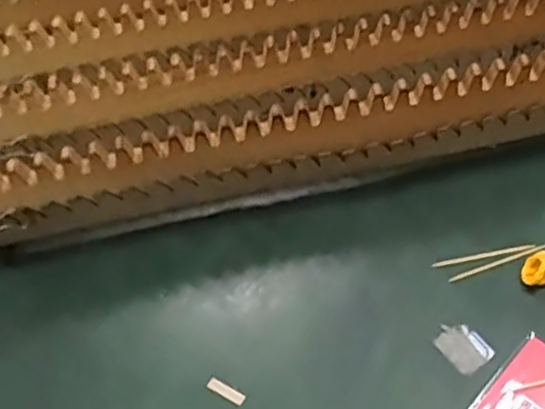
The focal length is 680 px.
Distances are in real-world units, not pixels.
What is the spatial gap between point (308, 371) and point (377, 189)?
125mm

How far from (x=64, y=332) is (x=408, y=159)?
0.221 metres

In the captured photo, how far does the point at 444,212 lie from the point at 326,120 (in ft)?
0.309

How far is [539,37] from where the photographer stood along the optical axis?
16.38 inches

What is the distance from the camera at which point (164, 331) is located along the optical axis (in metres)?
0.397

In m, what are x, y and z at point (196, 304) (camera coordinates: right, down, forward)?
(-0.041, 0.057, 0.401)

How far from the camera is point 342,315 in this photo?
0.383m

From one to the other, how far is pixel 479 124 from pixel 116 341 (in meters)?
0.243

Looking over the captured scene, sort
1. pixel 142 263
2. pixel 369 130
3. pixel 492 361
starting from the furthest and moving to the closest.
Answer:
pixel 142 263 > pixel 369 130 > pixel 492 361

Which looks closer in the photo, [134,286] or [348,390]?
[348,390]

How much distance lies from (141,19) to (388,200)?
0.195m

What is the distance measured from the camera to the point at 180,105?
17.05 inches

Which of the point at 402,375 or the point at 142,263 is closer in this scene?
the point at 402,375

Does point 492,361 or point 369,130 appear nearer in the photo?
point 492,361

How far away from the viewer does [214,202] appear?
0.431 meters

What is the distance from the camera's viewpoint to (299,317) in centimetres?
38.5

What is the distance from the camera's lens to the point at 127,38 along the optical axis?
0.460m

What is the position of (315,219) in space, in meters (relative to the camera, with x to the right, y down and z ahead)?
(0.028, 0.009, 0.427)

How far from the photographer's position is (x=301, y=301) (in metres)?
0.391

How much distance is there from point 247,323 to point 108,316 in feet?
0.265

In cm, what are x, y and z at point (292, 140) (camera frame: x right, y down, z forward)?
(1.2, -3.6, 38.7)

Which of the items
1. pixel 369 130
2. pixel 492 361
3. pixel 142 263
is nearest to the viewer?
pixel 492 361

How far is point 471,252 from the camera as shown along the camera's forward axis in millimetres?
386
